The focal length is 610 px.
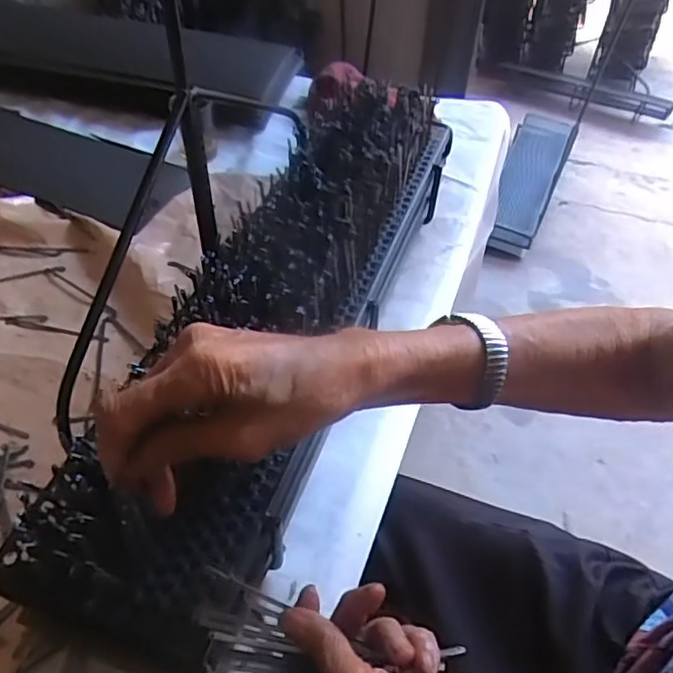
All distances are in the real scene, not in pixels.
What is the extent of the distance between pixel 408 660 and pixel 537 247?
4.947 ft

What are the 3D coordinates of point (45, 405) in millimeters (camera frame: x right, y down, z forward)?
(-261, 62, 537)

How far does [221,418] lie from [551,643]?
12.42 inches

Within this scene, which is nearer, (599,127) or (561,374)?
(561,374)

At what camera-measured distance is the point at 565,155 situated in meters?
1.988

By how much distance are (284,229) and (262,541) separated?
0.245 meters

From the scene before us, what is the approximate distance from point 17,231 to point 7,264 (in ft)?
0.141

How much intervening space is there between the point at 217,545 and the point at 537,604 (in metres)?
0.251

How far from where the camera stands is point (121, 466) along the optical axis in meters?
0.288

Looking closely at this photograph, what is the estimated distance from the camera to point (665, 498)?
1.049 meters

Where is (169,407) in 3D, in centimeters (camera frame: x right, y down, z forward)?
(-7.7, 3.2, 27.5)

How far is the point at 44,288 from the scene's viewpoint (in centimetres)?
63.7

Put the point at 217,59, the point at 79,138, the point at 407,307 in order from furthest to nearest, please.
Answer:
the point at 217,59, the point at 79,138, the point at 407,307

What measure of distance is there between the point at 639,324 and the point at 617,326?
0.048ft

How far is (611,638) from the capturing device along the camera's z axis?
0.433m

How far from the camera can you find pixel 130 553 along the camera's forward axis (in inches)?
14.00

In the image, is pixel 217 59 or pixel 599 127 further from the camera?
pixel 599 127

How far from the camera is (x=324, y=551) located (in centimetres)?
45.4

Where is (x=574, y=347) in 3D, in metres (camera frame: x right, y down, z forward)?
(0.147, 0.007, 0.377)

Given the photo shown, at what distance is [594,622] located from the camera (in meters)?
0.442

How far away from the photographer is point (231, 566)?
1.206ft

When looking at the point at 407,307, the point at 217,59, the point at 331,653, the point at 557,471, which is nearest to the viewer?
the point at 331,653

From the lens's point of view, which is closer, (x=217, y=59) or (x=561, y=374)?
(x=561, y=374)
